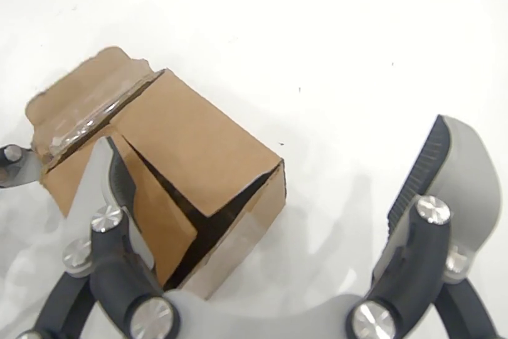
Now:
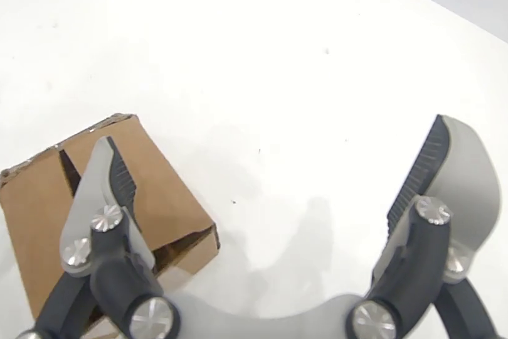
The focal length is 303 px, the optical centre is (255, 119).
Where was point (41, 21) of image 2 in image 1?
[61, 5]
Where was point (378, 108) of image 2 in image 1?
[428, 21]
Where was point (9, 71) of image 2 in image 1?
[40, 56]
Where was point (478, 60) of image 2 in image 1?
out of view
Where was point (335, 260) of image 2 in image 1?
hidden
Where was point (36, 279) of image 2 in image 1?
hidden
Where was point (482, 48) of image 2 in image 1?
out of view
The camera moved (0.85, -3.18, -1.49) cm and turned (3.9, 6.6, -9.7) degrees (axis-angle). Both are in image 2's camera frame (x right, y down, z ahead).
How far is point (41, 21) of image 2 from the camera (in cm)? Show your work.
In image 1: (61, 5)
Lens distortion: too large to triangulate
Estimated depth ≈ 29.8 cm
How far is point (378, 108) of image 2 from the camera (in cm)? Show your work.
In image 1: (428, 21)
Lens distortion: small
Without the rotation = (428, 21) rotated by (-3.9, -6.6, 9.7) degrees = (393, 73)
Disparity in y = 73 - 108 = -35 px
Pixels from centre = 73 - 119 = -46 px
Depth = (focal length × move down - pixels from centre × move ahead) / disparity = (303 × (-3.18) - (-46) × (-1.49)) / (-35) = (-963.54 - 68.54) / (-35) = -1032.08 / (-35) = 29.5 cm
